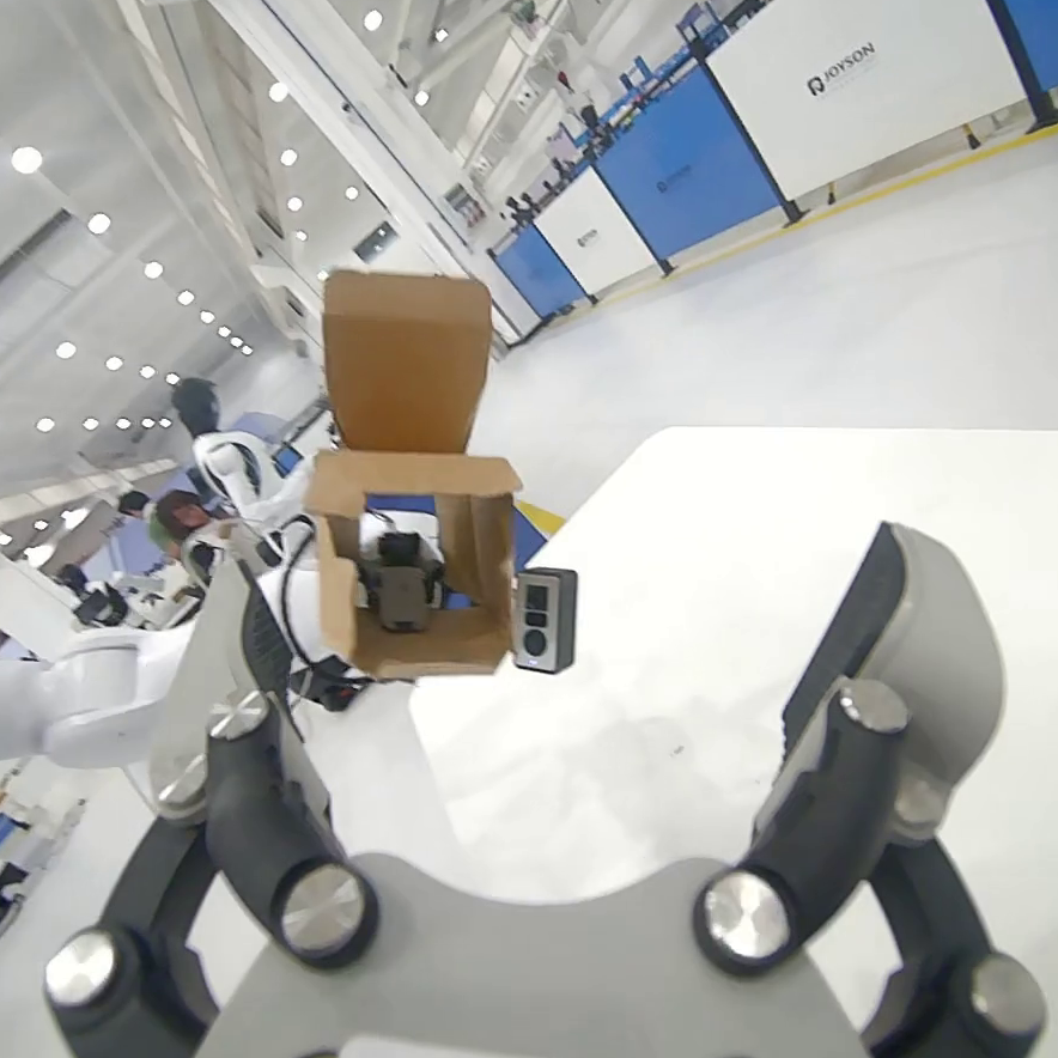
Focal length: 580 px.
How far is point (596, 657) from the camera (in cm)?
62.0
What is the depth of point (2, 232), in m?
4.009
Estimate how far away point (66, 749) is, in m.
0.482
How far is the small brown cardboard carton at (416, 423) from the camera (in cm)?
25.3
